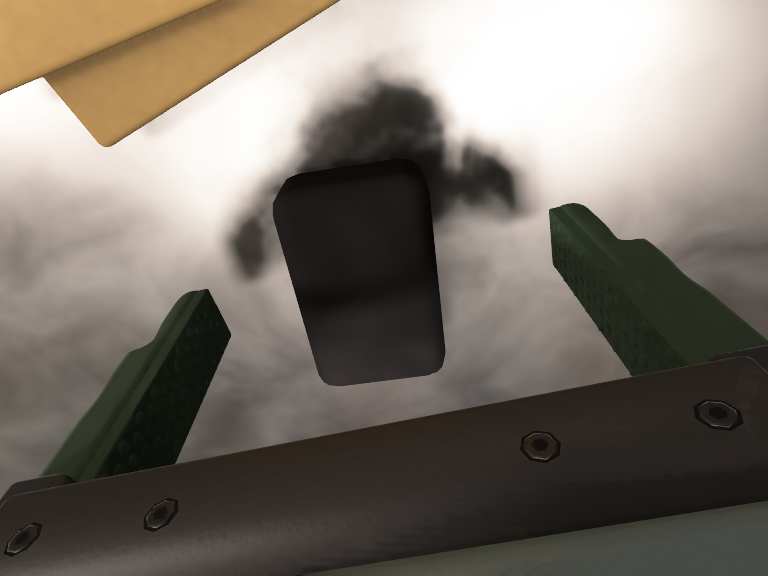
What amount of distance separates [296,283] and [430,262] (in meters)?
0.045

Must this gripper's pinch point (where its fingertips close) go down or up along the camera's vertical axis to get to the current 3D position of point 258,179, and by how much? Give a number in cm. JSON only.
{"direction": "up", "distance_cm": 3.4}

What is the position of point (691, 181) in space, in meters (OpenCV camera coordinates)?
(0.111, -0.038, 0.168)

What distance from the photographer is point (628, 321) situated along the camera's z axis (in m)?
0.100

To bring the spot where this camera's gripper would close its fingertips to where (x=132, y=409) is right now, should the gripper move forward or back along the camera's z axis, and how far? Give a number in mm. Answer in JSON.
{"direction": "back", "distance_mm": 46}

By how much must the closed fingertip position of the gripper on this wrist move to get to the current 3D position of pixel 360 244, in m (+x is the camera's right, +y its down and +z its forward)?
(-0.006, -0.010, -0.007)

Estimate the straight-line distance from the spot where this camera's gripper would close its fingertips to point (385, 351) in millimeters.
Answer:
30

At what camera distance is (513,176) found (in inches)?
6.53

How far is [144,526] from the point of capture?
0.061 metres

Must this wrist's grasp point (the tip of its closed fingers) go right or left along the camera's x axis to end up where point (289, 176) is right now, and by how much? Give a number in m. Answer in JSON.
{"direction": "left", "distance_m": 0.032}

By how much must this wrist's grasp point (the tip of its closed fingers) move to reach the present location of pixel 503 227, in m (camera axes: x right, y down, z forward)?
(0.047, -0.019, 0.023)

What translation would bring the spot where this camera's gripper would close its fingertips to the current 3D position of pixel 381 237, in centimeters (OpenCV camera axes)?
(0.1, -1.2, -0.8)

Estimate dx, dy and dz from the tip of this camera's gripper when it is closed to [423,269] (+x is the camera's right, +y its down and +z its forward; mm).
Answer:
(14, -2, -1)

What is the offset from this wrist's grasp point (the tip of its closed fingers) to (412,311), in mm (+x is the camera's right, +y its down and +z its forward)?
(11, 12, 6)

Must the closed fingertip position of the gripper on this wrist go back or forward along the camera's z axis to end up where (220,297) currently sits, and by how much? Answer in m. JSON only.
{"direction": "forward", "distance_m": 0.037}

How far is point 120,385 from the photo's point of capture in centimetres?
11.5

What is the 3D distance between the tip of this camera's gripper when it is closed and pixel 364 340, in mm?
26

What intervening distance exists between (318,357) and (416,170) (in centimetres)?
7.5

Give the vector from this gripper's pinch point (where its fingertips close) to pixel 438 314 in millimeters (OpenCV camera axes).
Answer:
(21, 13, 11)

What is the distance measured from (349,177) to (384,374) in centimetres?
7.3
